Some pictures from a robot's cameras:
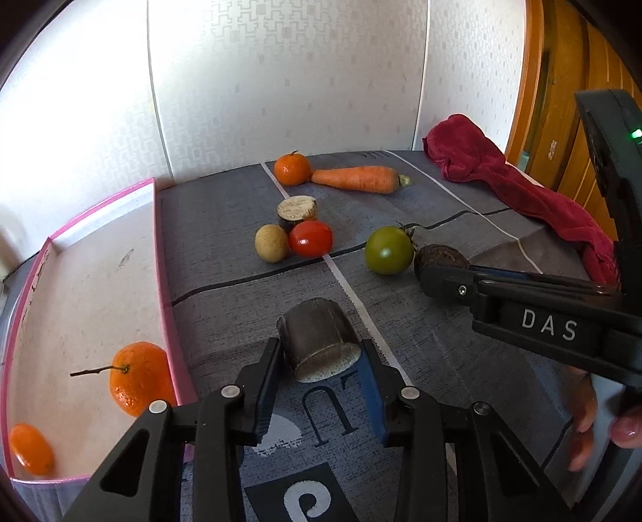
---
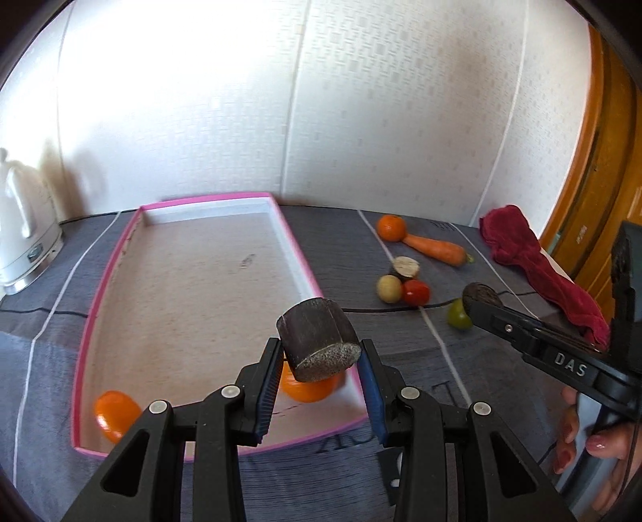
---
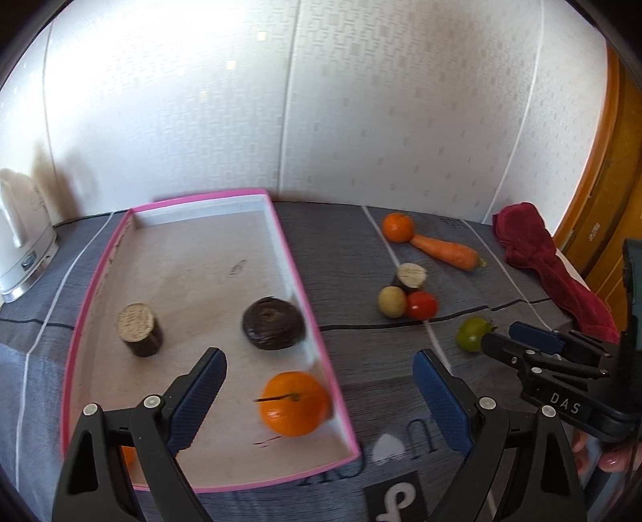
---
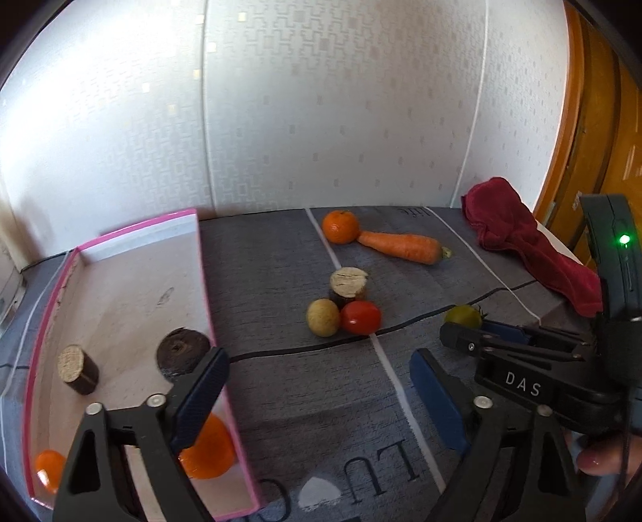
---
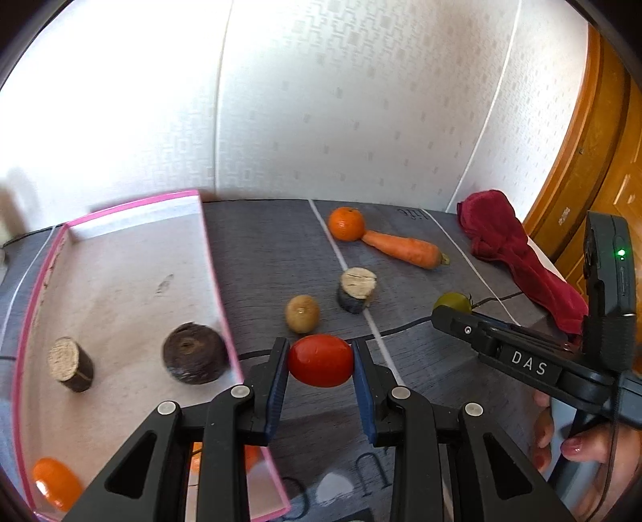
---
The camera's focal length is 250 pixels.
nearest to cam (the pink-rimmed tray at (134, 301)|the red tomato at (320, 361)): The red tomato
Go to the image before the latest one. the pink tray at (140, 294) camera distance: 8 in
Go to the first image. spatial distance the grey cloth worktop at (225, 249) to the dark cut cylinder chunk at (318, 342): 5 in
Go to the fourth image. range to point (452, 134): 12 in
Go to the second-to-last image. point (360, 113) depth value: 10 in
